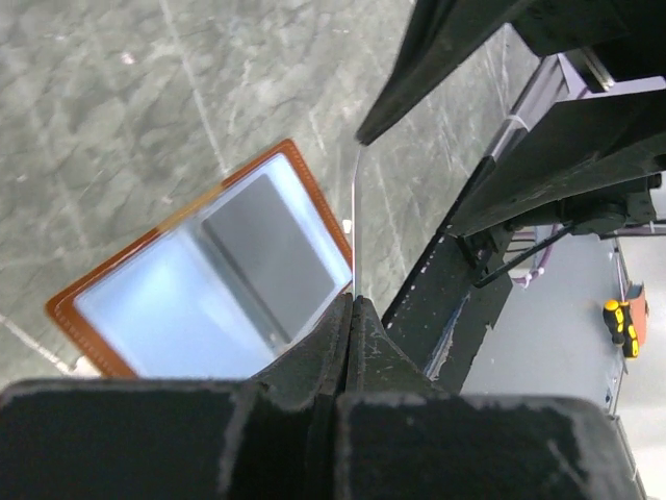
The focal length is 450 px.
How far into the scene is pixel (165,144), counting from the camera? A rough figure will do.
234 millimetres
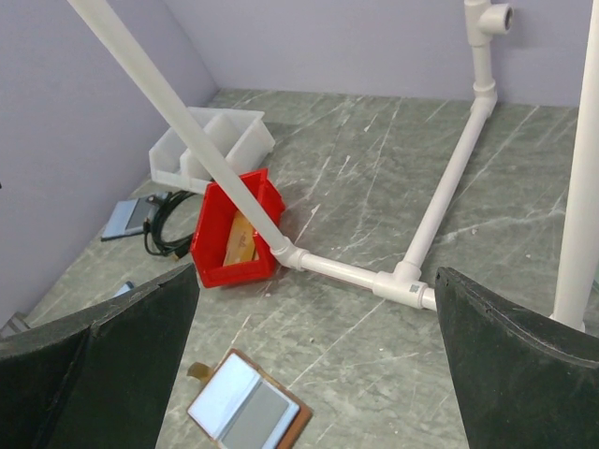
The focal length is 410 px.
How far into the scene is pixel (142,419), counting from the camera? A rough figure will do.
109 millimetres
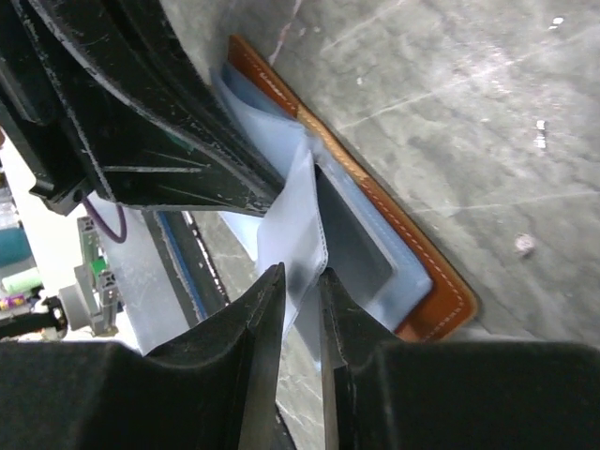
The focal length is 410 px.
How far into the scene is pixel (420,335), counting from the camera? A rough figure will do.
139 millimetres
